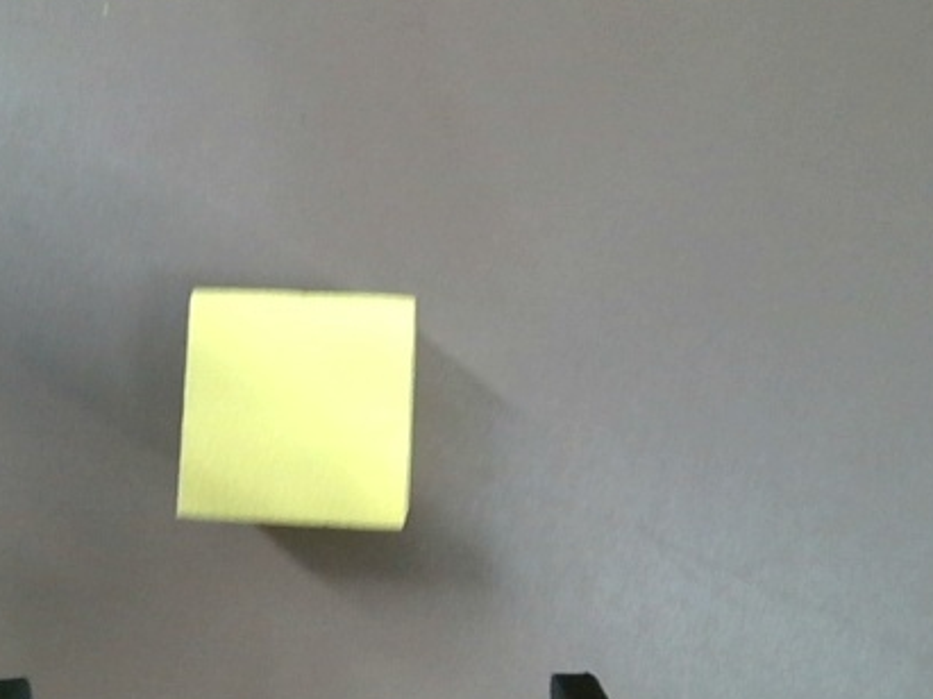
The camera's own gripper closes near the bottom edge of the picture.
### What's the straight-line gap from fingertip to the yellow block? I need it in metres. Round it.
0.09m

